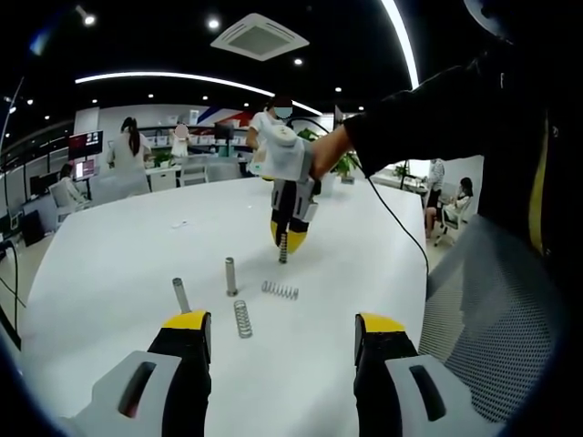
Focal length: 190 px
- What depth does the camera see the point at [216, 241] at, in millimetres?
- 412 millimetres.
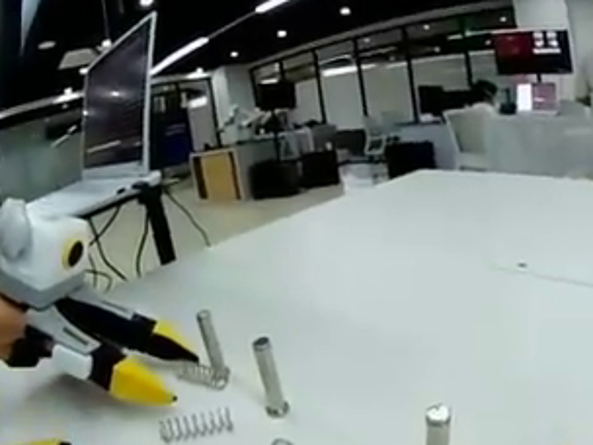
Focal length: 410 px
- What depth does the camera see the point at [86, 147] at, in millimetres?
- 756 millimetres.
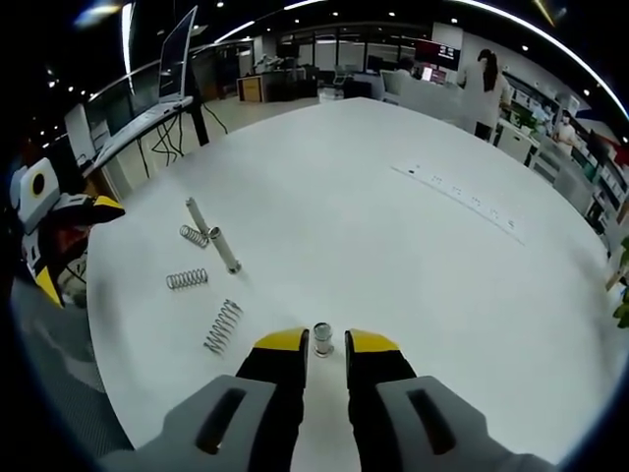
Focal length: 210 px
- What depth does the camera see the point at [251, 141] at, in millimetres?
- 447 millimetres.
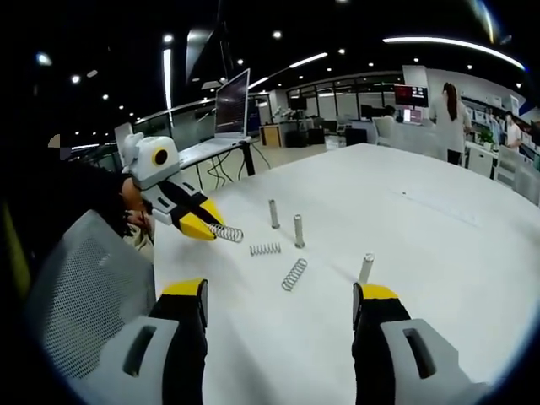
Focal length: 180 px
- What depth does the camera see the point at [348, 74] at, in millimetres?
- 4285 millimetres.
